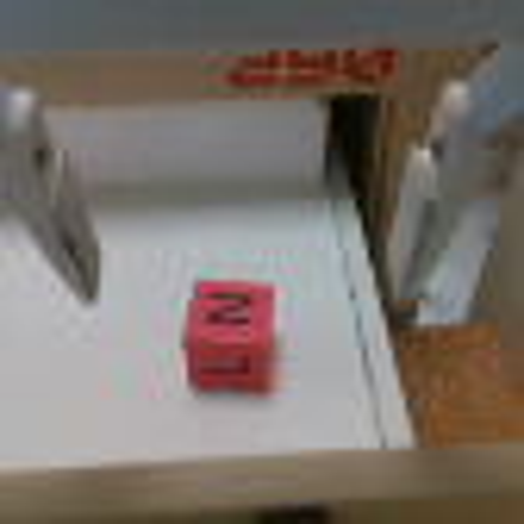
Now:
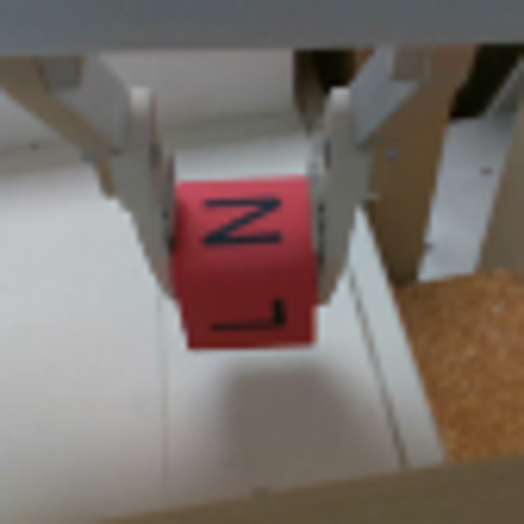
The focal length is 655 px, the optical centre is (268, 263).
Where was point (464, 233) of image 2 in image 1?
[458, 287]
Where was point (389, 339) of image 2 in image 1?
[386, 372]
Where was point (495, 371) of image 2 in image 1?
[471, 408]
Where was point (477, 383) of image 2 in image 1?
[455, 417]
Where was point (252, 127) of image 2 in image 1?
[287, 193]
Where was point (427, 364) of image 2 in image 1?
[415, 398]
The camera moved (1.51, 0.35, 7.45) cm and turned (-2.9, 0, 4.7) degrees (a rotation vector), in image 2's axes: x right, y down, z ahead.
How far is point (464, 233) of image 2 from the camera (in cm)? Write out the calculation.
In image 1: (458, 287)
Lens distortion: small
With the camera's turn undone = (458, 287) rotated by (2.9, 0, -4.7) degrees = (458, 238)
Shift in x = 458 - 464 = -6 px, too small to triangulate
Depth by eye ≈ 71.2 cm
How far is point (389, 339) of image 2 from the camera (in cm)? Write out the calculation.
In image 1: (386, 372)
Lens distortion: small
With the camera's turn undone = (386, 372) rotated by (2.9, 0, -4.7) degrees = (392, 328)
Shift in y = 328 - 339 = -11 px
Pixels from centre = 328 - 263 = 65 px
Depth = (focal length × move down - pixels from centre × move ahead) / shift = (655 × 0.35 - 65 × 7.45) / (-11) = (229.25 - 484.25) / (-11) = -255 / (-11) = 23.2 cm
